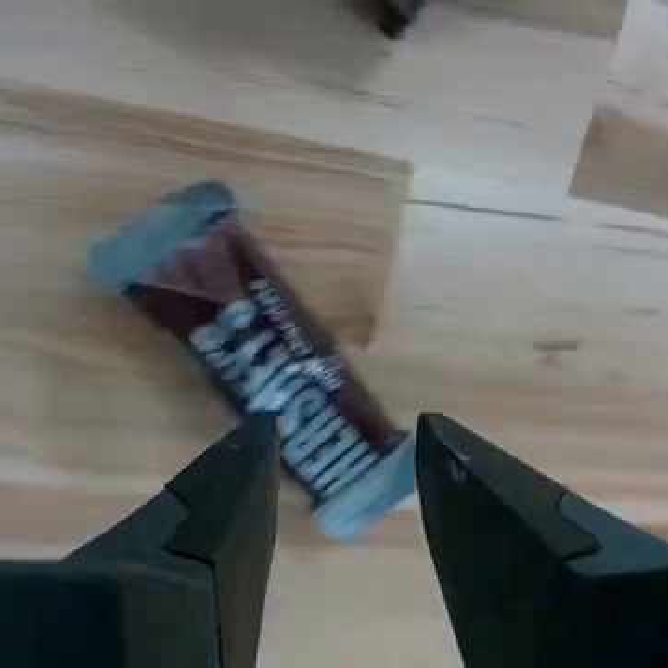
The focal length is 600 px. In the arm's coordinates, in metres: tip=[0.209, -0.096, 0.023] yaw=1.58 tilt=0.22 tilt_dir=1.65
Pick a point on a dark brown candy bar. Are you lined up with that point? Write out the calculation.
Dark brown candy bar: at (266, 379)
Where the gripper would land: (324, 395)
Error right in the image ≈ -0.013 m
Error up in the image ≈ 0.004 m
Image right, in the arm's axes = (cos(yaw), sin(yaw)) = (cos(1.58), sin(1.58)) = (-0.009, 1.000)
Image up, in the arm's axes = (-sin(yaw), cos(yaw)) = (-1.000, -0.009)
Move = error right · image right + error up · image up = -0.013 · (-0.009, 1.000) + 0.004 · (-1.000, -0.009) = (-0.004, -0.013) m
Goal = tip + move = (0.209, -0.096) + (-0.004, -0.013) = (0.205, -0.109) m
Length of the move = √((-0.004)² + (-0.013)²) = 0.014 m
Lined up (within 0.02 m)? 0.014 < 0.02, so yes
